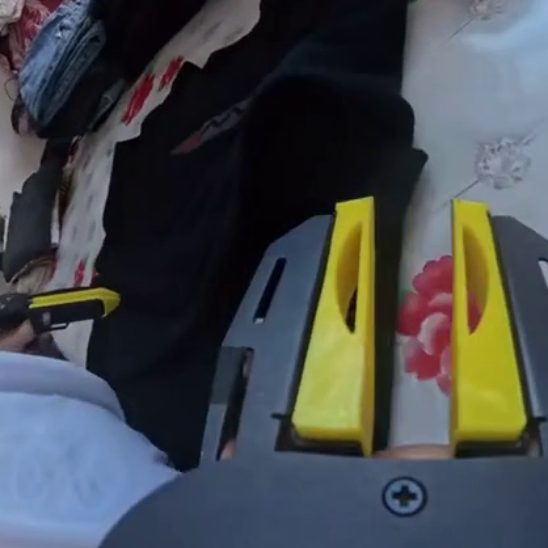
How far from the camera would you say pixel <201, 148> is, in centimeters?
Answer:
~43.8 cm
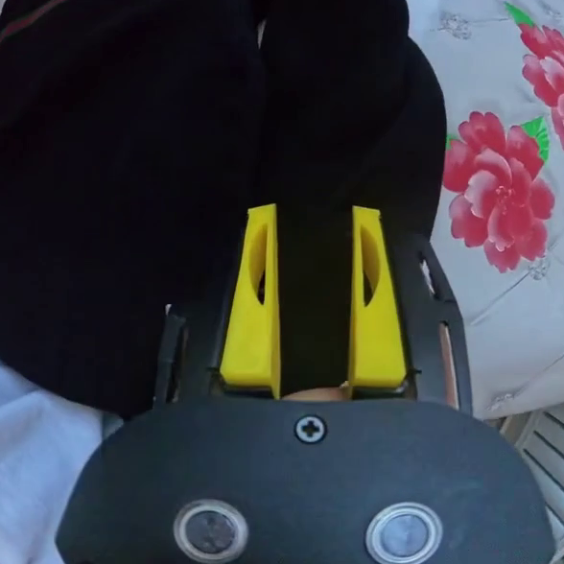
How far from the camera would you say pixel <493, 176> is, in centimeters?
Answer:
~16.5 cm
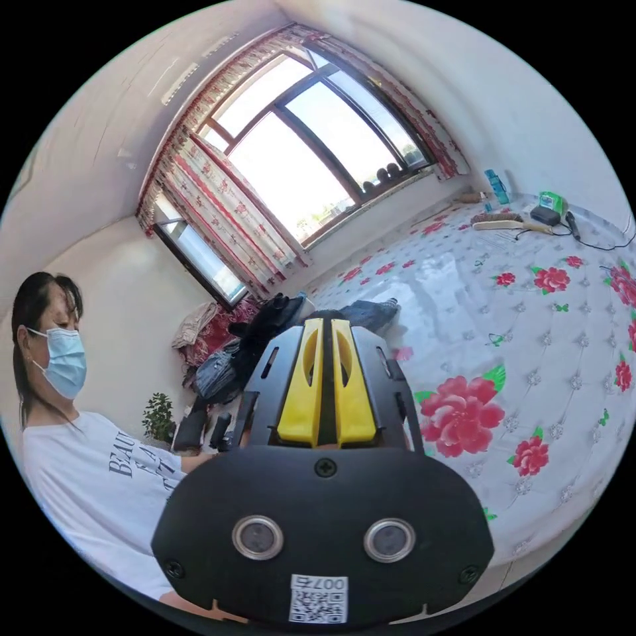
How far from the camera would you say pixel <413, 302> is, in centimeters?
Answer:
~80.7 cm
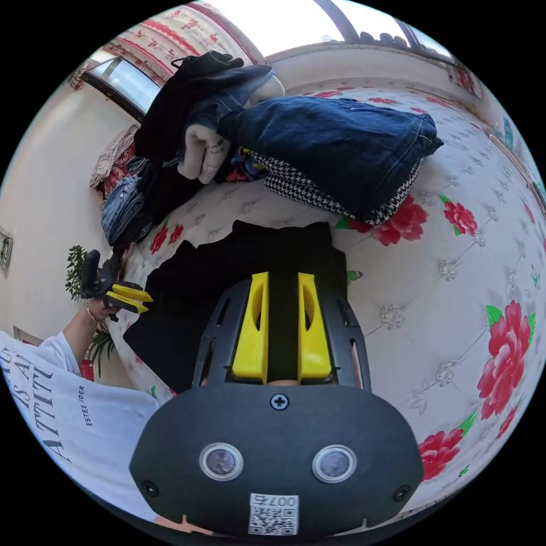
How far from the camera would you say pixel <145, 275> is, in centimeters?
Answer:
~53.7 cm
